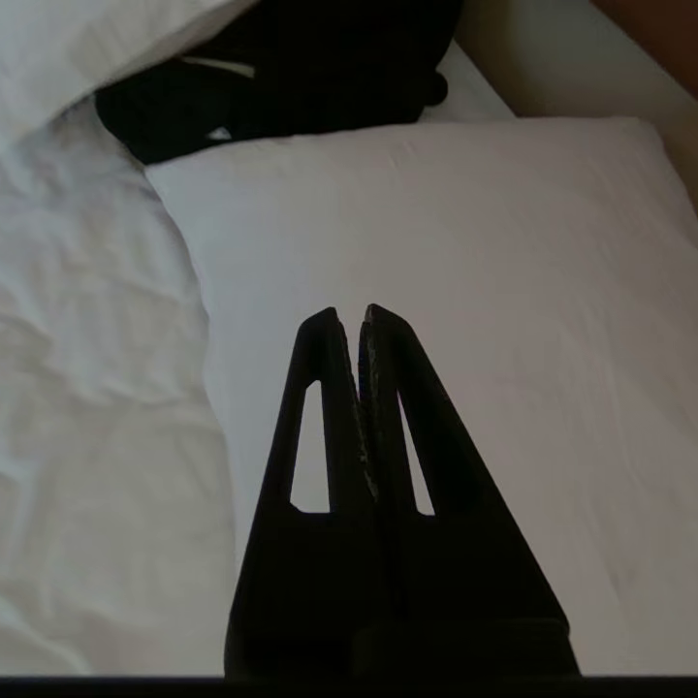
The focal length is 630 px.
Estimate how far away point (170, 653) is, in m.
0.445
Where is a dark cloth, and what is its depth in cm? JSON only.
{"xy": [336, 56], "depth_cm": 65.3}
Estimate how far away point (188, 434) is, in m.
0.522
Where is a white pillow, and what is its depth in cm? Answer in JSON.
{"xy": [509, 229], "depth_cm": 38.7}
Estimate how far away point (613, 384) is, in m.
0.327
